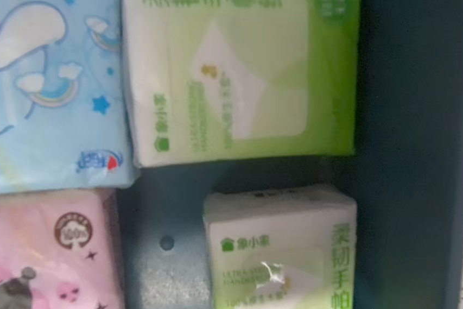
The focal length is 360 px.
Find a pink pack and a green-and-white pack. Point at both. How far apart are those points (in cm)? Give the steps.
Pink pack: pixel (26, 255), depth ≈ 11.0 cm
Green-and-white pack: pixel (240, 42), depth ≈ 10.6 cm
Offset in the image plane ≈ 8.7 cm
Depth offset = 11.0 - 10.6 = 0.4 cm
Straight-line distance = sqrt(offset in the image plane^2 + depth offset^2) = sqrt(8.7^2 + 0.4^2) = 8.7 cm
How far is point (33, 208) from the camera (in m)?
0.108
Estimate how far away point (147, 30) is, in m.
0.102
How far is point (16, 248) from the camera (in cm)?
10.9
